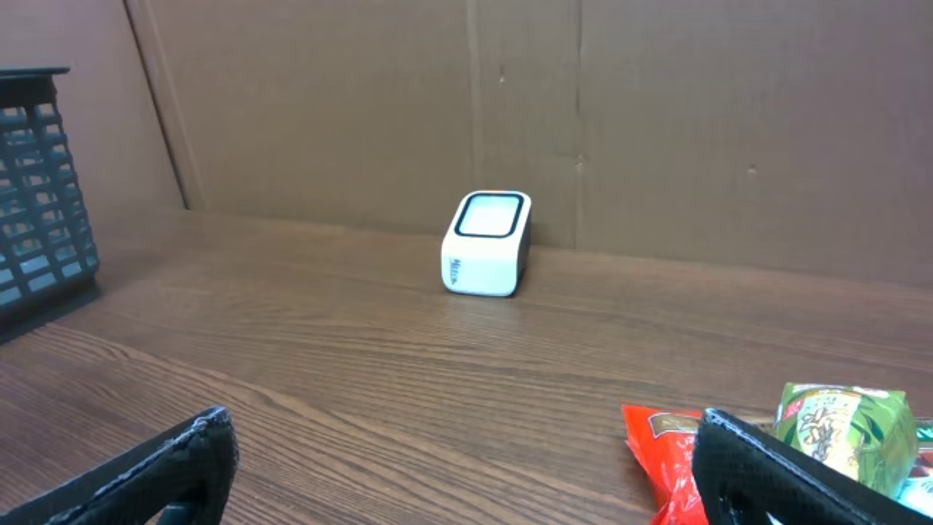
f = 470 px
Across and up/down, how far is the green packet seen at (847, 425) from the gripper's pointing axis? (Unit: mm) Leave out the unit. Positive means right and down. 177, 87
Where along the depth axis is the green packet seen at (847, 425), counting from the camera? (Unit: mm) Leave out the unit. 215
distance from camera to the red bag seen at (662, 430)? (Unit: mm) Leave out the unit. 288
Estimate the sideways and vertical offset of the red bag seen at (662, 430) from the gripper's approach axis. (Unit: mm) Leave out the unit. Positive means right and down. 122, 143
